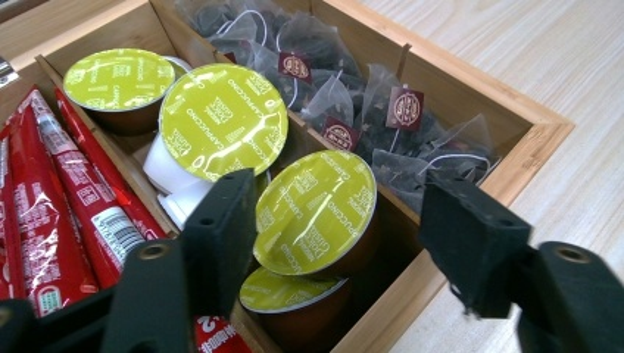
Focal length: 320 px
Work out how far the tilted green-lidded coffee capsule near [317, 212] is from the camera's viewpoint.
11.3 cm.
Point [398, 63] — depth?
16.5 cm.
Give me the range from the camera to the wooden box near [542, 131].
12.9 cm.
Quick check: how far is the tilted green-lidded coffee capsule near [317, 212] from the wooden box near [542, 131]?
9.9 cm.
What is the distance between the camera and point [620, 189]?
19.2 cm.
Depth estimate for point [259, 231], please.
12.4 cm.
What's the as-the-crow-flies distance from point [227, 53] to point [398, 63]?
9.3 cm.
